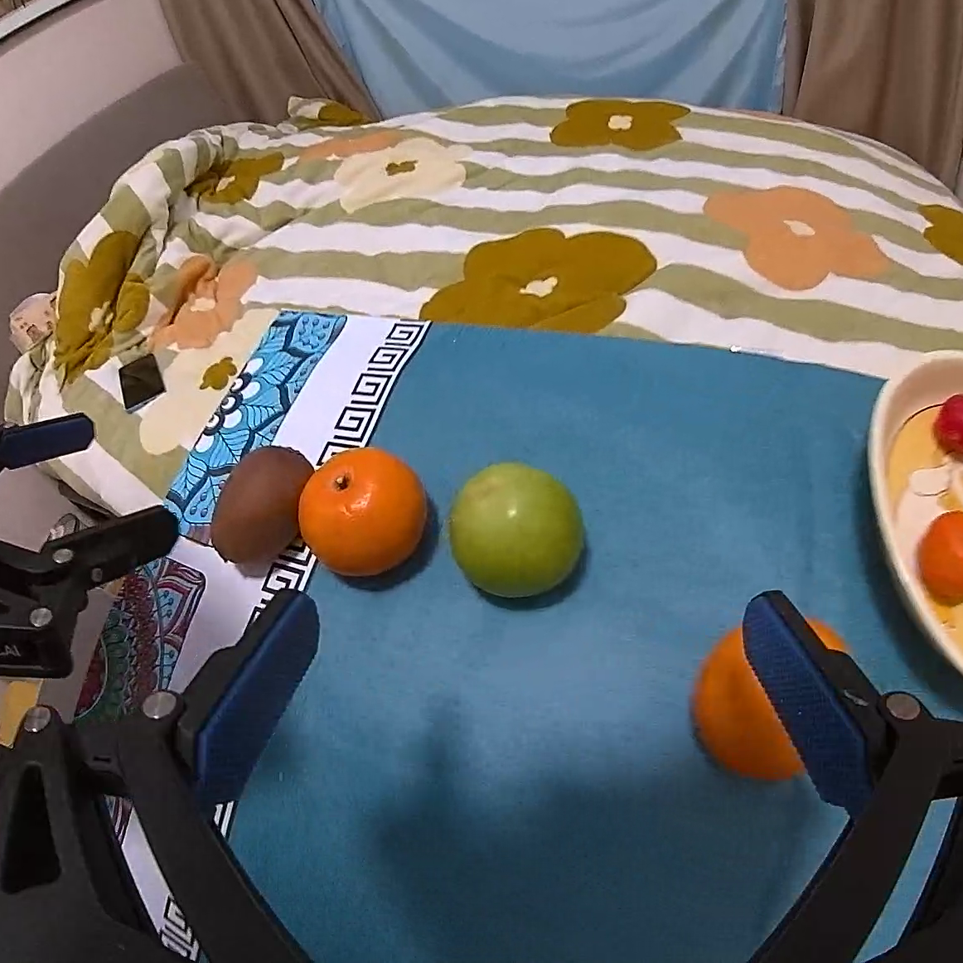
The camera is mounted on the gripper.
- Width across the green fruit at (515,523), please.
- ~2.0 inches
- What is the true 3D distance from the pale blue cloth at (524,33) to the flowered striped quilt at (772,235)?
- ~39.2 inches
